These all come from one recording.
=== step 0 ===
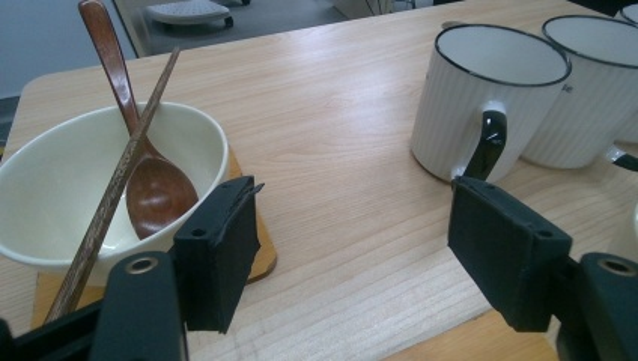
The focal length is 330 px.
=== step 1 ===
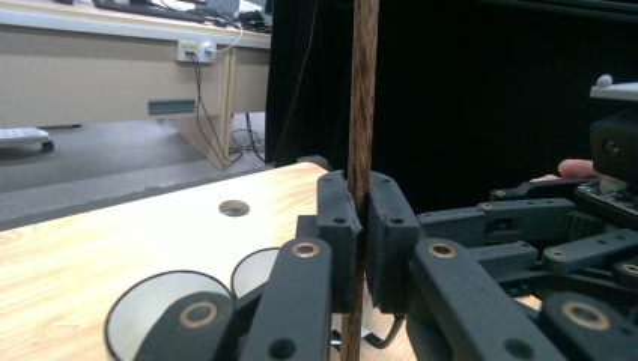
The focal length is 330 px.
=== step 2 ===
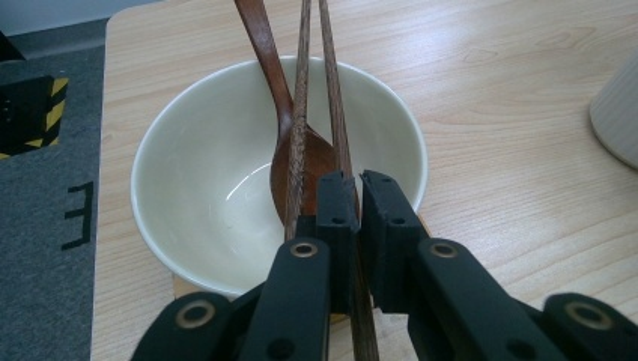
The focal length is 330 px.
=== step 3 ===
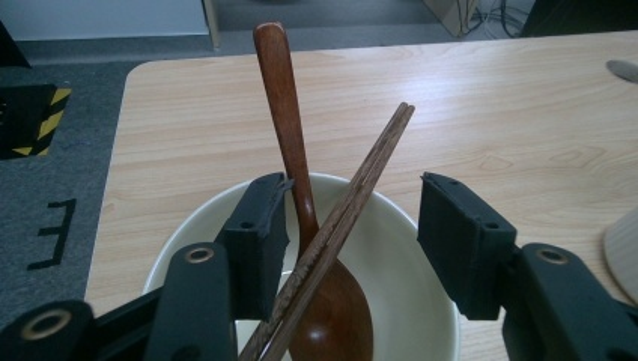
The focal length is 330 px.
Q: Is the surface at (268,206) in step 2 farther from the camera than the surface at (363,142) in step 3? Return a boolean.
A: False
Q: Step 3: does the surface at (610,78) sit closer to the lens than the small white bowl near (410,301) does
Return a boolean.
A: False
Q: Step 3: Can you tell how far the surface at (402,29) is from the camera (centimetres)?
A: Around 160.4cm.
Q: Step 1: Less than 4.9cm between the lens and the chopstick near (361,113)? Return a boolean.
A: False
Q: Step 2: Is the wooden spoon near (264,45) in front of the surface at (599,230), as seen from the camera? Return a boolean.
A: True
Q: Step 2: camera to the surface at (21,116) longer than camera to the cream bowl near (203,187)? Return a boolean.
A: True
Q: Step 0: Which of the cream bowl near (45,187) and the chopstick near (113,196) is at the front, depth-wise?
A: The chopstick.
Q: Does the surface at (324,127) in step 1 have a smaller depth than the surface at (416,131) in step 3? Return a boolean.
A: False
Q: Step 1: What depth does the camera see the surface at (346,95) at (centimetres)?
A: Around 159.2cm.
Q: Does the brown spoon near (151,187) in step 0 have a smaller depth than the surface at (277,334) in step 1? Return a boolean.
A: False
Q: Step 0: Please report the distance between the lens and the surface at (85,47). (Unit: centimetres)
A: Around 122.8cm.
